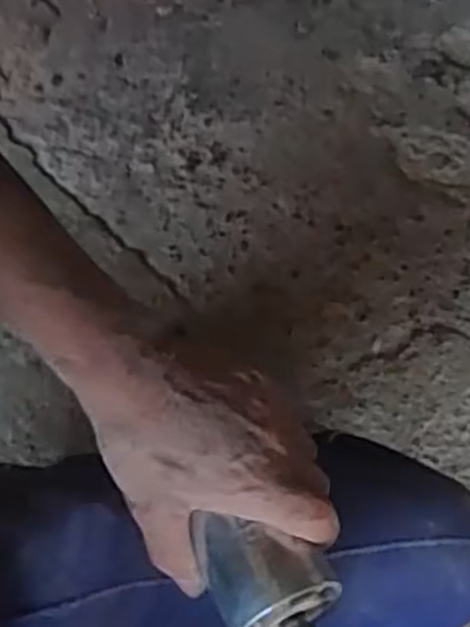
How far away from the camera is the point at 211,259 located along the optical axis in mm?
907

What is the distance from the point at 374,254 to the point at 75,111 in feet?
1.24

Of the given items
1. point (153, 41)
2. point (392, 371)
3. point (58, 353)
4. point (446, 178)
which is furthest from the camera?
point (153, 41)

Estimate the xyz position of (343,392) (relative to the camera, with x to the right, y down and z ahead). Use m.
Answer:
(0.106, 0.077, 0.827)

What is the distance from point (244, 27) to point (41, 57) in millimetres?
236

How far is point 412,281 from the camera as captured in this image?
0.88 meters

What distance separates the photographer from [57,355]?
423 mm

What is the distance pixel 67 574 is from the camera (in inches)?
17.85

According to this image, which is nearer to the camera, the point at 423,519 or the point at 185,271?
the point at 423,519

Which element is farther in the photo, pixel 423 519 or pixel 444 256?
pixel 444 256

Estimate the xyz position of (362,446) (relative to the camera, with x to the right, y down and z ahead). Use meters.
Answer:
(0.085, 0.089, 0.562)

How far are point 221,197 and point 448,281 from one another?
0.26 meters

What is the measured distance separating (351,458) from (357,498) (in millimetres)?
37

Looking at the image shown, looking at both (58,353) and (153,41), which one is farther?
(153,41)

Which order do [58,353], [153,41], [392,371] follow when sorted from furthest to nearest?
[153,41]
[392,371]
[58,353]

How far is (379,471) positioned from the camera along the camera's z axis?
540 millimetres

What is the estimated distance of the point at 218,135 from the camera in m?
0.99

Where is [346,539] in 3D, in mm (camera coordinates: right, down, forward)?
(66, 134, 495)

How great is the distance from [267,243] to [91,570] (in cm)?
51.6

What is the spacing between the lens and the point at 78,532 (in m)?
0.47

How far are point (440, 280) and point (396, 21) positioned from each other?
34.7 centimetres

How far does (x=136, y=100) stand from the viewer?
3.331 ft

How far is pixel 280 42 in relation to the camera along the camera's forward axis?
103.9cm
